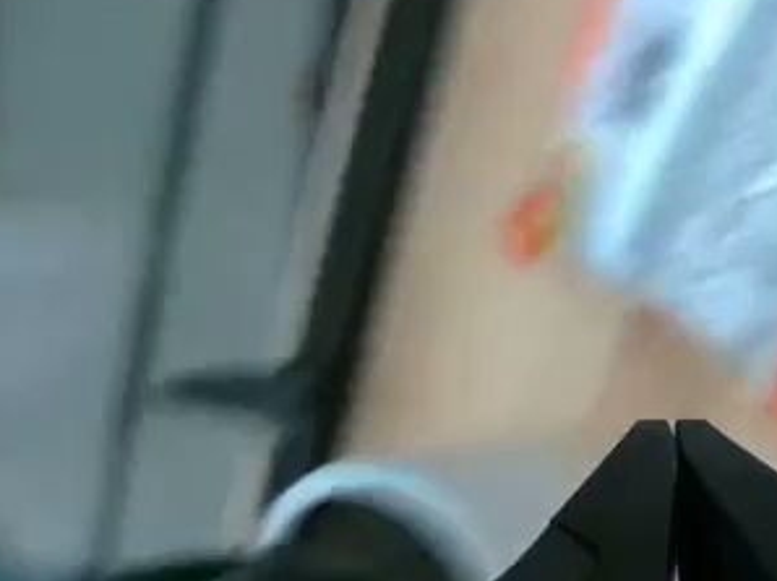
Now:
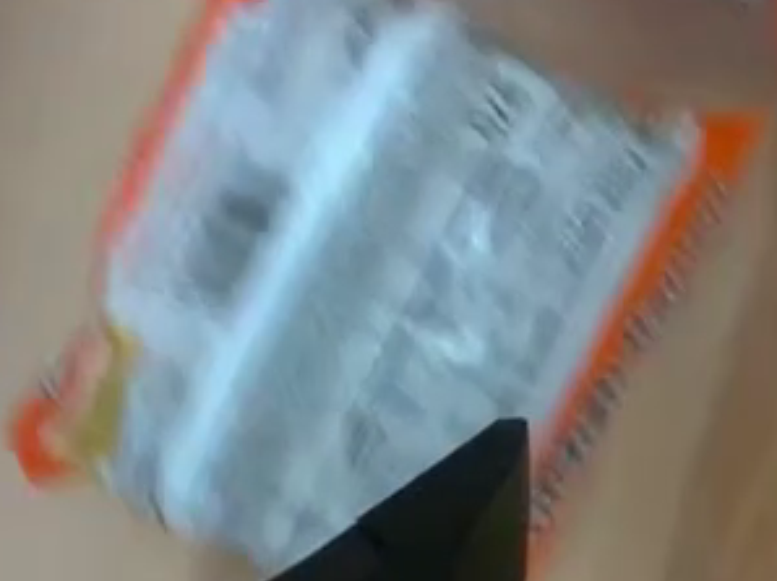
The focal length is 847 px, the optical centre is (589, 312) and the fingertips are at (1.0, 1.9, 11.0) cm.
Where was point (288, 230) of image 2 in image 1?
[690, 56]
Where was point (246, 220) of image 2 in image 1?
[660, 58]
